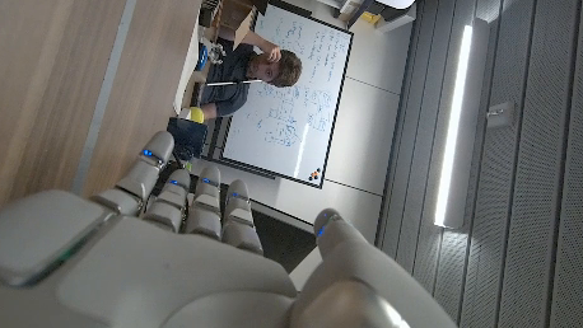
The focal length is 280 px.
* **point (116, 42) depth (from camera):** 0.7 ft
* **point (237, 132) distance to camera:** 6.5 ft
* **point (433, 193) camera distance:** 6.7 ft
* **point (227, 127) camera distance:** 6.5 ft
